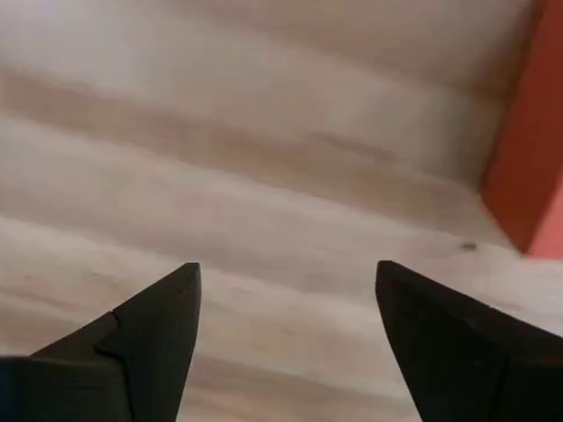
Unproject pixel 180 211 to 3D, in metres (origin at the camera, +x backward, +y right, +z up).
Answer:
(-0.135, -0.037, 0.000)

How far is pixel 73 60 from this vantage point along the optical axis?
4.14 inches

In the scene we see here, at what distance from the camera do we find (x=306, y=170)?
4.88 inches

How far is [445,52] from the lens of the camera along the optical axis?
101 mm

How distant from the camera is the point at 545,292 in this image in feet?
0.50

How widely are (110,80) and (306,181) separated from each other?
0.07m

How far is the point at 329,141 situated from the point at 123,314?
76 millimetres

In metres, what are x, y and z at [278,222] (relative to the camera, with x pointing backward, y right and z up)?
(-0.137, -0.001, -0.004)

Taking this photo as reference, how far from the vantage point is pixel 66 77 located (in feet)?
0.35

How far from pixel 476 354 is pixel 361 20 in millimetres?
80

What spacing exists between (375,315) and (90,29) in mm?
147

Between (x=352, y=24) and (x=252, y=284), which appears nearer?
(x=352, y=24)

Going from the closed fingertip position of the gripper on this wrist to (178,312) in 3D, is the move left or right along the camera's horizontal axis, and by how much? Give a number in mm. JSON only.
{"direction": "left", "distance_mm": 26}

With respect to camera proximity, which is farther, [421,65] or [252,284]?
[252,284]

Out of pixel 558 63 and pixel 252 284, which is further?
pixel 252 284

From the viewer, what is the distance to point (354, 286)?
0.509 ft

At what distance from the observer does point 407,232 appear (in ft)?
0.45

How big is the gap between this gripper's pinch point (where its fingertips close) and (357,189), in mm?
38

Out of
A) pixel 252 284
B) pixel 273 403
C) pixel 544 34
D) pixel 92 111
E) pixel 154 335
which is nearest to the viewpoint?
pixel 154 335

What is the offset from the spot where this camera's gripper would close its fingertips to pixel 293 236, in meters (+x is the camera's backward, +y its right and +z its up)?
(-0.031, 0.001, 0.010)

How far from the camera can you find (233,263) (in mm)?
150

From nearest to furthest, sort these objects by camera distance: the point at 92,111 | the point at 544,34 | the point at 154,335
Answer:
the point at 154,335 < the point at 544,34 < the point at 92,111

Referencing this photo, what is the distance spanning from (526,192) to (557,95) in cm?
2.3

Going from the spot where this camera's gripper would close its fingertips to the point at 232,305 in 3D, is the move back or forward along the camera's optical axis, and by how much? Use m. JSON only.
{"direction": "forward", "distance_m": 0.055}

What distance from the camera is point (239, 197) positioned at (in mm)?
131

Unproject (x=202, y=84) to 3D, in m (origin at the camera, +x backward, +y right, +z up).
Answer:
(-0.108, -0.023, 0.036)
